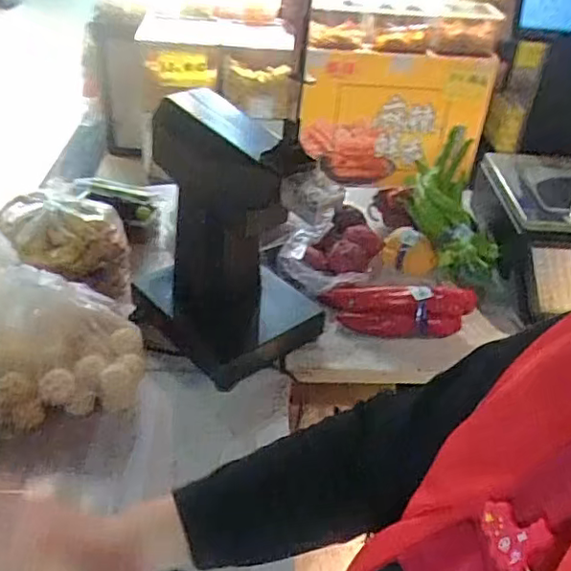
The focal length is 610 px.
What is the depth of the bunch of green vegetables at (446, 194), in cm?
123.6
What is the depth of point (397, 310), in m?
0.994
